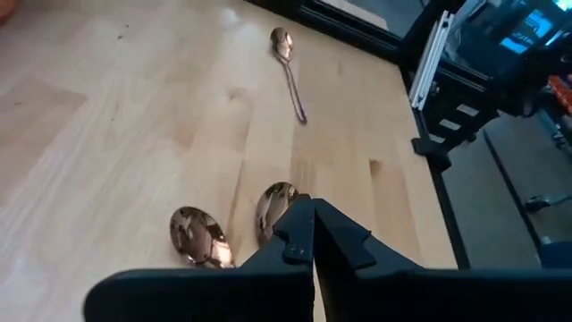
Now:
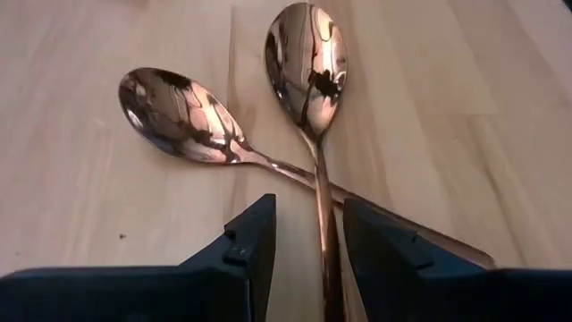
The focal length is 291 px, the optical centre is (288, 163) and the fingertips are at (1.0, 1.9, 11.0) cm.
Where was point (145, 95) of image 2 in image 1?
[188, 230]
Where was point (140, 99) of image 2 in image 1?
[185, 233]
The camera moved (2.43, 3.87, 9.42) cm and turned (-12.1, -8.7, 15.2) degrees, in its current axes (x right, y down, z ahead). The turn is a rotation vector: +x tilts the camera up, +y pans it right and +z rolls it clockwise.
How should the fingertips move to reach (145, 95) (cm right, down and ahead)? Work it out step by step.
Same point in image 1: (188, 230)
Lens distortion: small
Without the rotation = (188, 230) rotated by (12.1, 8.7, -15.2) degrees = (249, 183)
Shift in x = 249 - 145 = 104 px
Pixels from centre = 249 - 288 = -39 px
Depth = (focal length × move right - pixels from centre × move ahead) / shift = (291 × 2.43 - (-39) × 9.42) / 104 = (707.13 - (-367.38)) / 104 = 1074.51 / 104 = 10.3 cm
Right of the camera = (x - centre x) × depth / focal length = (145 - 288) × 10.3 / 291 = -5.1 cm
Down from the camera = (y - centre y) × depth / focal length = (95 - 163) × 10.3 / 291 = -2.4 cm
From the fingertips = (right, down, depth) - fingertips = (-5.1, -2.4, 10.3) - (1.0, 1.9, 11.0) = (-6.1, -4.3, -0.7) cm
Would the fingertips close on that exact spot? no
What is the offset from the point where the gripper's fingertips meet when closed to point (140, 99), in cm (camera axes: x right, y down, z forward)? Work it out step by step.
Same point in image 1: (185, 233)
Lens distortion: small
Without the rotation = (185, 233) rotated by (12.1, 8.7, -15.2) degrees = (247, 187)
Shift in x = 247 - 140 = 107 px
Pixels from centre = 247 - 288 = -41 px
Depth = (focal length × move right - pixels from centre × move ahead) / shift = (291 × 2.43 - (-41) × 9.42) / 107 = (707.13 - (-386.22)) / 107 = 1093.35 / 107 = 10.2 cm
Right of the camera = (x - centre x) × depth / focal length = (140 - 288) × 10.2 / 291 = -5.2 cm
Down from the camera = (y - centre y) × depth / focal length = (99 - 163) × 10.2 / 291 = -2.2 cm
From the fingertips = (right, down, depth) - fingertips = (-5.2, -2.2, 10.2) - (1.0, 1.9, 11.0) = (-6.2, -4.1, -0.8) cm
Would the fingertips close on that exact spot? no
